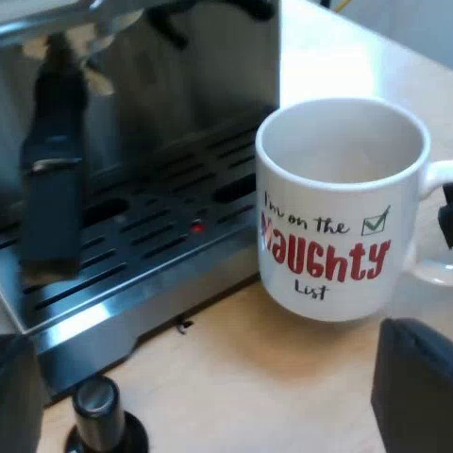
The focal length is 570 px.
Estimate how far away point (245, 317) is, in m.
0.418
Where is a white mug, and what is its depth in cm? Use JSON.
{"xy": [341, 208], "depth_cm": 25.6}
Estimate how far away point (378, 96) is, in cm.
64.1
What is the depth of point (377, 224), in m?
0.261
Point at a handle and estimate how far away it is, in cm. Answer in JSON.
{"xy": [436, 272], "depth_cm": 31.6}
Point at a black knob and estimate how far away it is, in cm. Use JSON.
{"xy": [97, 408], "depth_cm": 28.9}
